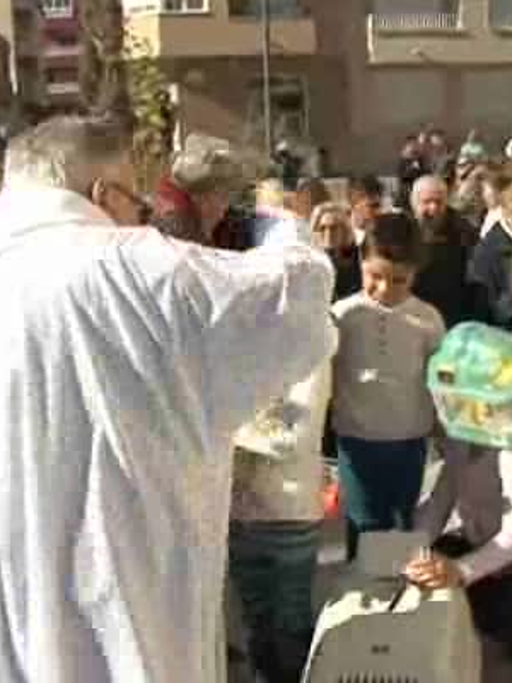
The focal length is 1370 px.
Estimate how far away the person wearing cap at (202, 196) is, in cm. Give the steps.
Endpoints: (221, 138), (175, 236)
Actual size ≈ 22.8 cm
Size in pixels = √((221 - 175)² + (236 - 138)²) = 108 px
Depth = focal length · actual size / size in pixels = 1370 · 22.8 / 108 = 289.2 cm
